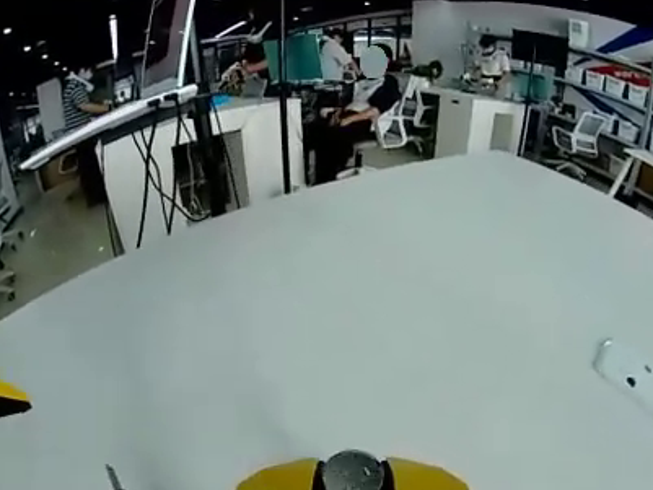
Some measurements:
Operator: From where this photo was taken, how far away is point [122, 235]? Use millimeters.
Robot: 1759 mm
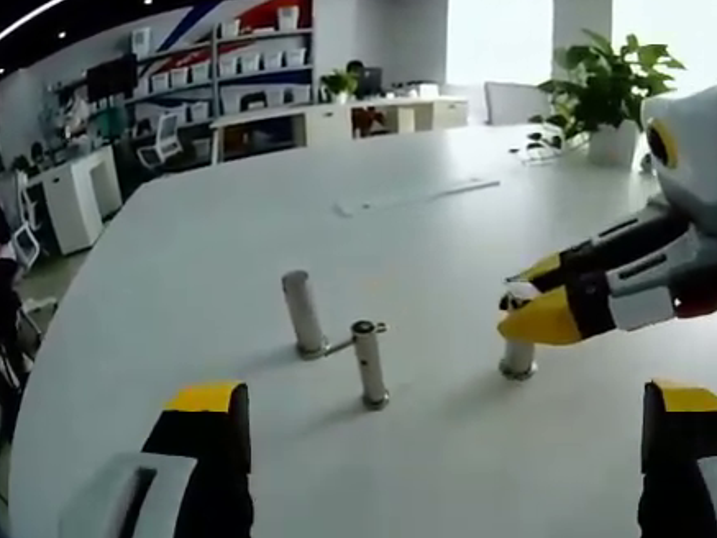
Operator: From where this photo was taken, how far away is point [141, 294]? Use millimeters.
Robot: 351 mm
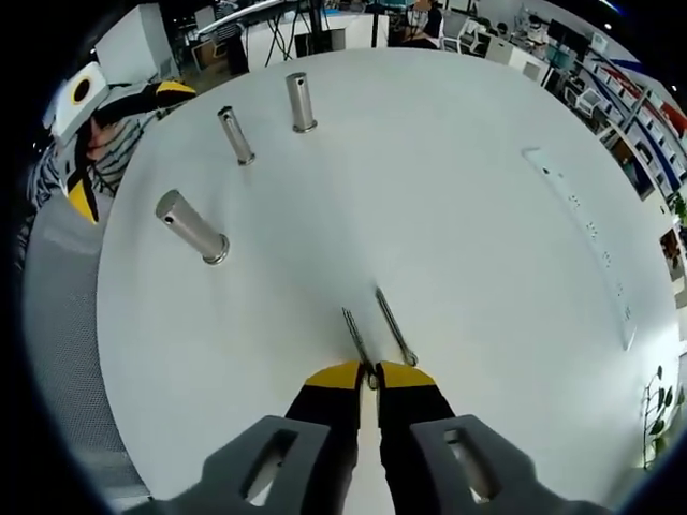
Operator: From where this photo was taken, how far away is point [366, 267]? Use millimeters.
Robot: 147 mm
